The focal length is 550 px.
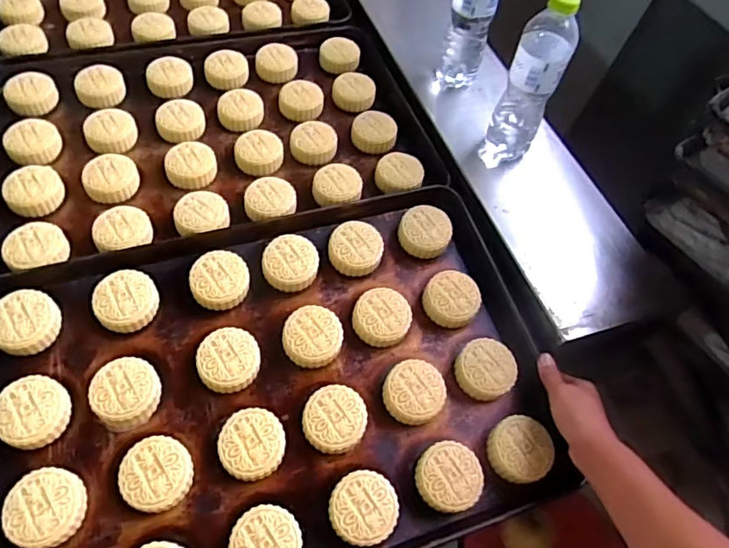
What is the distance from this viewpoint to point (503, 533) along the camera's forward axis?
909 millimetres

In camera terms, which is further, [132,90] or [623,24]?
[623,24]

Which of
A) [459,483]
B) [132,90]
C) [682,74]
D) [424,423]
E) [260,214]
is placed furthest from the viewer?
[682,74]

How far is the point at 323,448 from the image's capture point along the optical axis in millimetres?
571

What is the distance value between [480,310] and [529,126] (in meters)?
0.259

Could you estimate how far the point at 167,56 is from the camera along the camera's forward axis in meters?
0.835

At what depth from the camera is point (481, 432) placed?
616mm

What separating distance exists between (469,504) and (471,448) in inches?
2.48

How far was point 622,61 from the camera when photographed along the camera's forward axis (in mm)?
1319

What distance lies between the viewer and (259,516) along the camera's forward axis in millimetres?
526

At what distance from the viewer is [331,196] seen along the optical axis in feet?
2.378

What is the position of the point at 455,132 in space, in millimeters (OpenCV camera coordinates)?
(148, -232, 895)

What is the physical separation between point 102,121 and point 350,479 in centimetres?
57.4

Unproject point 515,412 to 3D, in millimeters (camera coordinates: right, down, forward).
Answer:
(171, 157, 633)

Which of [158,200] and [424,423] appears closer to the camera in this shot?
[424,423]

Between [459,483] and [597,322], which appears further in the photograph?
[597,322]

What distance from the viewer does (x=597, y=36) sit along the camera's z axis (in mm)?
1394

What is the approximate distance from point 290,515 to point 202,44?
2.437 feet

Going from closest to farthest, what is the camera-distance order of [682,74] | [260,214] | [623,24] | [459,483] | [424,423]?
[459,483] < [424,423] < [260,214] < [682,74] < [623,24]

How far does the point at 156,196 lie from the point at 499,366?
19.28 inches

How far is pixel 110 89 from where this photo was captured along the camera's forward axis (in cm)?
80.1

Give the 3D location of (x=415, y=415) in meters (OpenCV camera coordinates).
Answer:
(0.054, 0.151, 0.593)

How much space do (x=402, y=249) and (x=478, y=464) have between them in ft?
0.903
